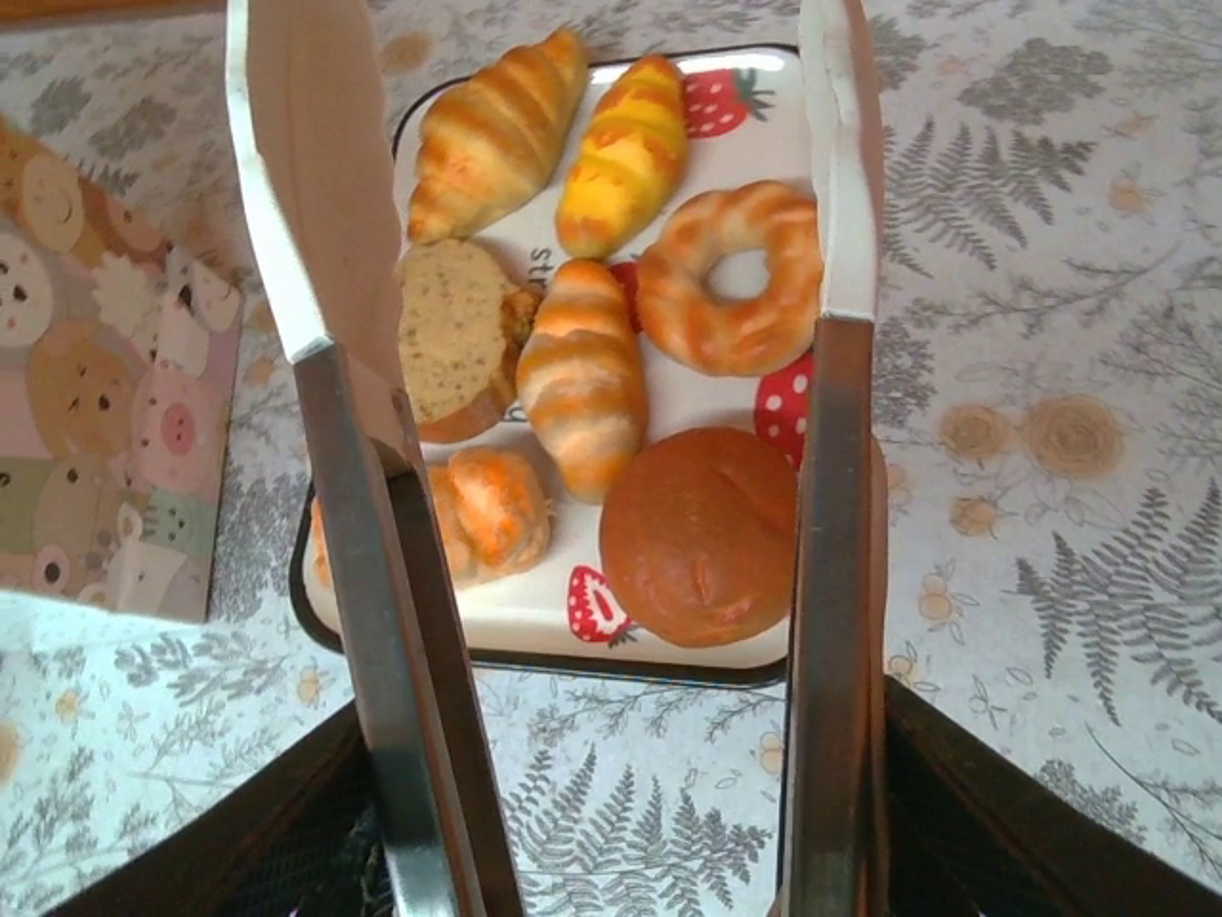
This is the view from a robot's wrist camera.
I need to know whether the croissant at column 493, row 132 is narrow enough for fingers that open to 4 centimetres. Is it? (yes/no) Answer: no
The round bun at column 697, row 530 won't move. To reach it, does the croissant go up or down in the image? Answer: down
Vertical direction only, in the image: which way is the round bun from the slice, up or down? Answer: down
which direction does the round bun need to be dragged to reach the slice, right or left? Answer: left
